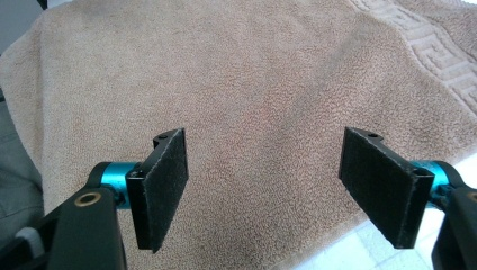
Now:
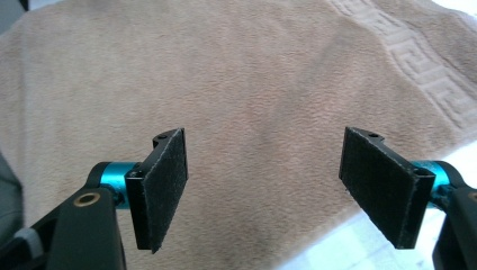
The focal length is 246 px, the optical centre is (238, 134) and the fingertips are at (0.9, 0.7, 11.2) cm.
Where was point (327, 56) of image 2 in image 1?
[346, 52]
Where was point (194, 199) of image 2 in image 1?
[212, 194]
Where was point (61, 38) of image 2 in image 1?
[78, 35]
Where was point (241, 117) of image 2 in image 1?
[259, 112]
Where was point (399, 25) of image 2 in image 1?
[420, 20]
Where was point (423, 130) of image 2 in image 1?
[448, 127]
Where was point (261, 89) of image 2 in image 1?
[279, 84]
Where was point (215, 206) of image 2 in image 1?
[232, 201]
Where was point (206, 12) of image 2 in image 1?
[221, 9]
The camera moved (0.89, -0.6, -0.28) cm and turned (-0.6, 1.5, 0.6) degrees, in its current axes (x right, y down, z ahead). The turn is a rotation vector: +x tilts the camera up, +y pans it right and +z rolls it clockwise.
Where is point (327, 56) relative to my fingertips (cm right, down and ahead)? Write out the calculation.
In image 1: (346, 52)
Lens distortion: small
Without the rotation = (346, 52) rotated by (0.6, -1.5, -0.6) degrees = (338, 49)
Parallax in x = 338 - 327 = 11 px
Pixels from centre = 338 - 238 = 100 px
Depth = (focal length * move right - pixels from centre * move ahead) / parallax = (246 * 0.89 - 100 * (-0.28)) / 11 = (218.94 - (-28)) / 11 = 246.94 / 11 = 22.4 cm
Right of the camera ~ 8.3 cm
Down from the camera ~ -7.2 cm
From the fingertips = (right, down, depth) - fingertips = (8.3, -7.2, 22.4) - (0.9, 0.7, 11.2) = (7.4, -7.9, 11.2) cm
Between the fingers? no
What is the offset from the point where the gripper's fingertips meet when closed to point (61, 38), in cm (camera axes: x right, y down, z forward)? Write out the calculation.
In image 1: (78, 35)
Lens distortion: small
Without the rotation = (78, 35) rotated by (0.6, -1.5, -0.6) degrees = (67, 32)
Parallax in x = 67 - 61 = 6 px, too small to triangulate
Depth by eye ~ 25.8 cm
Right of the camera ~ -18.8 cm
Down from the camera ~ -10.2 cm
From the fingertips = (right, down, depth) - fingertips = (-18.8, -10.2, 25.8) - (0.9, 0.7, 11.2) = (-19.7, -10.9, 14.6) cm
Between the fingers? no
